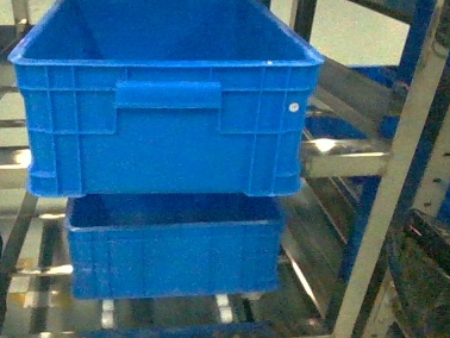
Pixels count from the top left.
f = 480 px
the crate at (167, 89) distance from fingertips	37cm
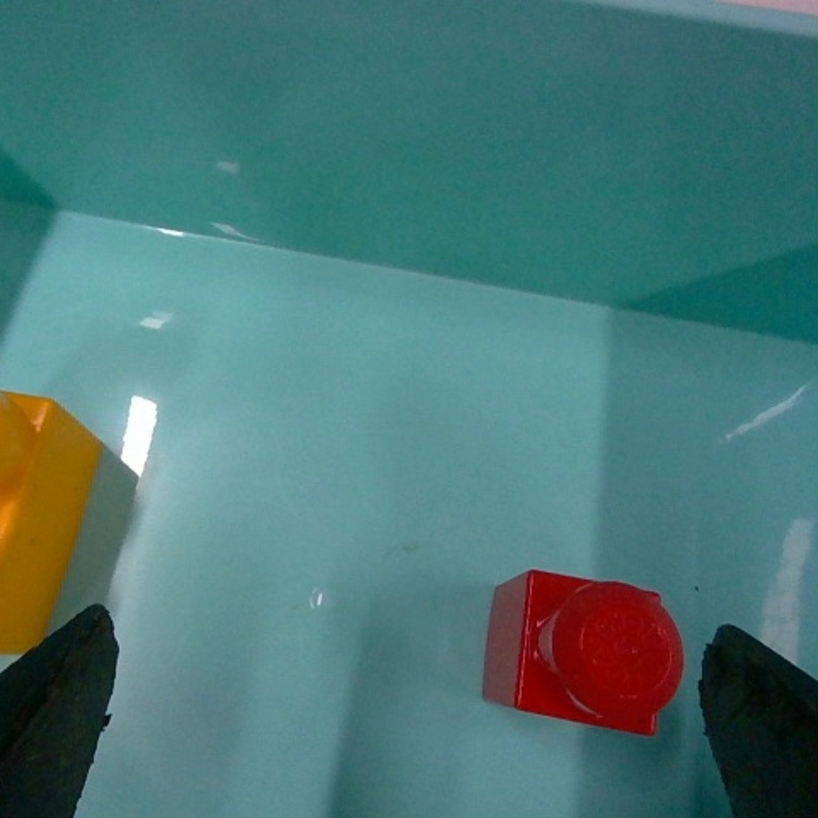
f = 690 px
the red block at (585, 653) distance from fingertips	5cm
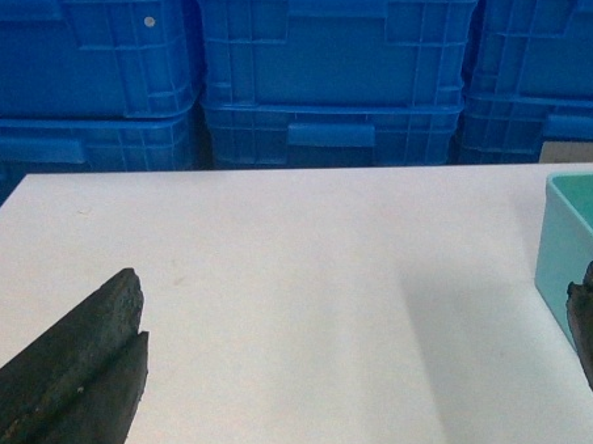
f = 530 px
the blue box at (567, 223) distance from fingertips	32cm
